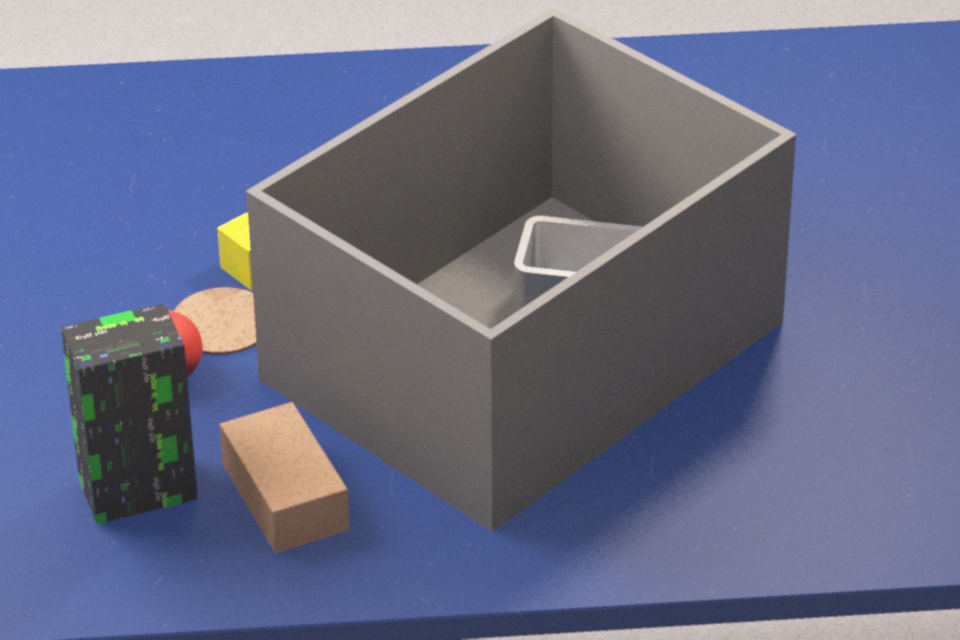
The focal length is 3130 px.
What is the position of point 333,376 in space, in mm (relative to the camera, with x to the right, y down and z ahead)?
(-132, 51, 2818)

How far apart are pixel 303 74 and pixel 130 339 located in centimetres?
68.6

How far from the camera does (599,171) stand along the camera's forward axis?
120.10 inches

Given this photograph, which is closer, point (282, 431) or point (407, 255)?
point (282, 431)

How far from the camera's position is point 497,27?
495.7 cm

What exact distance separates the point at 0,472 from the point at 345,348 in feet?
1.093

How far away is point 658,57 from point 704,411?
57.2 cm

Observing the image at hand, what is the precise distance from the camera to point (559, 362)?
2710 mm

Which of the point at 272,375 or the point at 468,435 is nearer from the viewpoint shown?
the point at 468,435

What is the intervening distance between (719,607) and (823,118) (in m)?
0.722

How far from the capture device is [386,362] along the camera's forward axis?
274.5 cm

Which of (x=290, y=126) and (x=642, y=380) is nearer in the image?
(x=642, y=380)

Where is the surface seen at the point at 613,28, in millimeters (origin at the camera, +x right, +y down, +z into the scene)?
(211, -460, 4952)

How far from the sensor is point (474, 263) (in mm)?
3044

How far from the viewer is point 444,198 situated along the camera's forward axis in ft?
9.807

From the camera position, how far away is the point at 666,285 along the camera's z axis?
2786 mm

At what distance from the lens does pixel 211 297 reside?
3.004m
